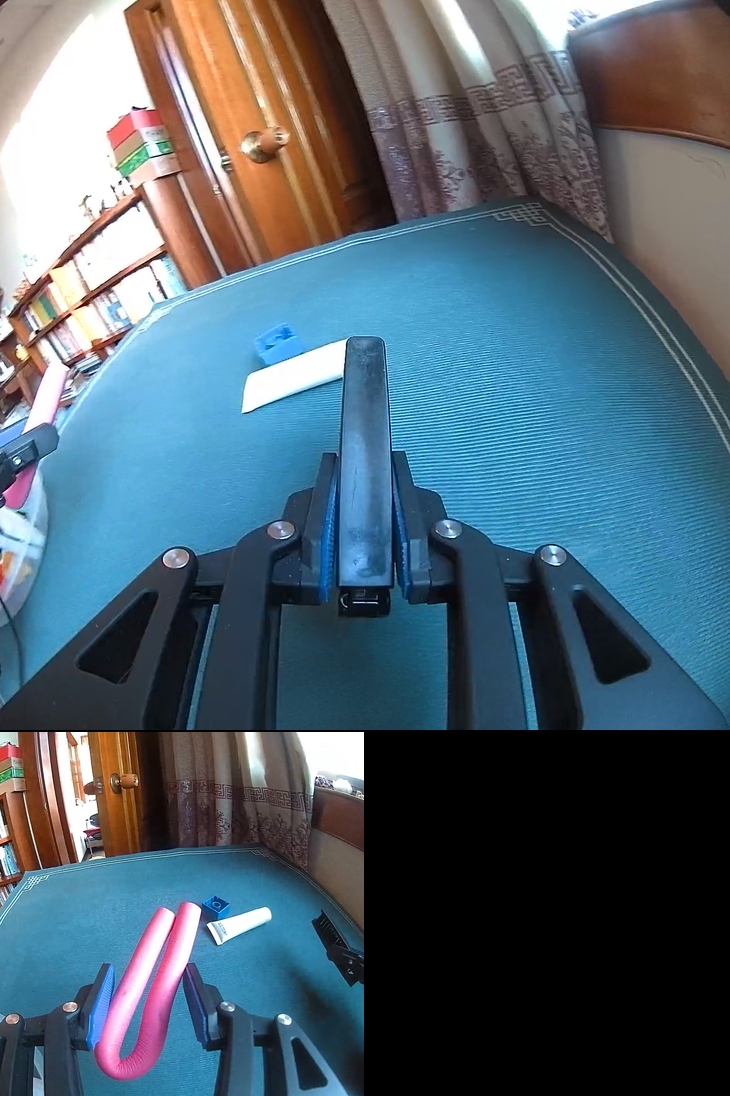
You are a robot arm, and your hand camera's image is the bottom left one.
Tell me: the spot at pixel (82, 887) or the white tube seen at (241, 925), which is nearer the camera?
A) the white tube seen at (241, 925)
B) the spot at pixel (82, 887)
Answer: A
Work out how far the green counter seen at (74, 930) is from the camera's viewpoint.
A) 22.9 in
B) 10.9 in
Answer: B
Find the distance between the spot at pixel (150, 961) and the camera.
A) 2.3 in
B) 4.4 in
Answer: B
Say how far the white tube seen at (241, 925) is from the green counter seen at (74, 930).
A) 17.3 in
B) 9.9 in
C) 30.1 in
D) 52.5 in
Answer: B
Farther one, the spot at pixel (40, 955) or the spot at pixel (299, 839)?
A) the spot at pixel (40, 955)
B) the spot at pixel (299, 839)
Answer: B
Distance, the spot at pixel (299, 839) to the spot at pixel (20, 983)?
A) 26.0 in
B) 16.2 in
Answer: A
